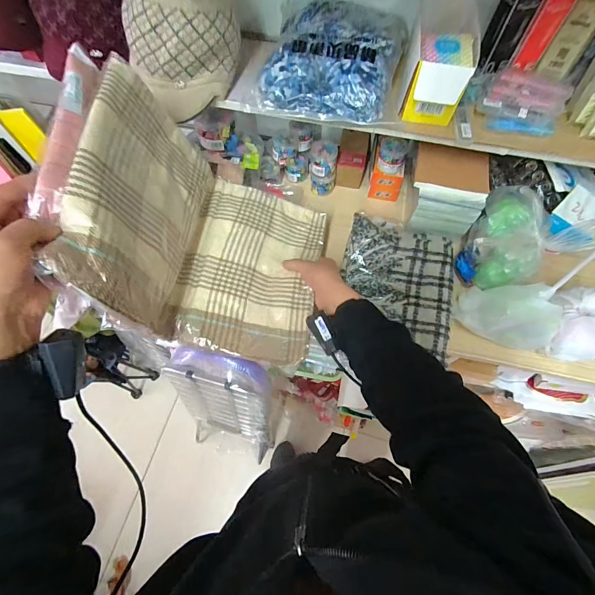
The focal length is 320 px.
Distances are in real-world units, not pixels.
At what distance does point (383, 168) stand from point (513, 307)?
0.397 metres

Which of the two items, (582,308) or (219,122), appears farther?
(219,122)

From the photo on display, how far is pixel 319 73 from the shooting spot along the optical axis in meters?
0.534

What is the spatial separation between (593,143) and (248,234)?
2.106ft

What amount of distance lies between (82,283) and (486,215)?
2.226 feet

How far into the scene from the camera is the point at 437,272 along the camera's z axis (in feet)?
2.141

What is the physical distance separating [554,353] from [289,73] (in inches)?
26.79

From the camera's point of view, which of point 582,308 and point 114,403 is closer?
point 582,308

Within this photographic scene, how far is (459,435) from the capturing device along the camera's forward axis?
33.4 cm

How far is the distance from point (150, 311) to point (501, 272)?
61.0 centimetres

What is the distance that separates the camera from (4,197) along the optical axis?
1.081 feet

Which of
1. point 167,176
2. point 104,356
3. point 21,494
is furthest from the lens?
point 104,356

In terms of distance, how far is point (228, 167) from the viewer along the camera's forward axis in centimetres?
71.0

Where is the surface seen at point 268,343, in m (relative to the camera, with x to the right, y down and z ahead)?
(-0.050, 0.078, 0.553)

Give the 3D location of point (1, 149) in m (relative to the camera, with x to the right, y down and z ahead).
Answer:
(-0.720, -0.362, 0.794)

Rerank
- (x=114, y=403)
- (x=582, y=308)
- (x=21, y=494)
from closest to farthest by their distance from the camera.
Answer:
(x=21, y=494)
(x=582, y=308)
(x=114, y=403)

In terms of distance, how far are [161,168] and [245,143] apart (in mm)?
361

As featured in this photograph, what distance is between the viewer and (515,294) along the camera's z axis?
0.556m

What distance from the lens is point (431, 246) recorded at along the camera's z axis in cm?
67.1

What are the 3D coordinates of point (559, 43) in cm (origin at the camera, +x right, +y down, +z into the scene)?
(45.3, -44.0, 55.2)

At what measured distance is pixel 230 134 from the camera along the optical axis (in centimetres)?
76.1

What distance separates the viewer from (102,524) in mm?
1271

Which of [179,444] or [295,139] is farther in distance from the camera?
[179,444]
